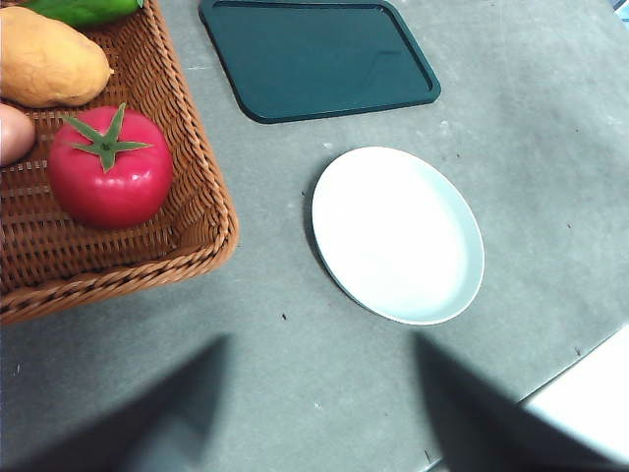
With respect to the gripper tips, the lateral displacement of the tomato is 132 mm left.
To line the gripper up with the wicker basket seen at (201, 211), it needs to move 88 mm left.
The wicker basket lies at roughly 324 mm from the camera.
The vertical component of the tomato's offset from the gripper axis, in the wrist image, is 6 mm up.
Measured along the approach axis, the fingertips are short of the tomato by 167 mm.
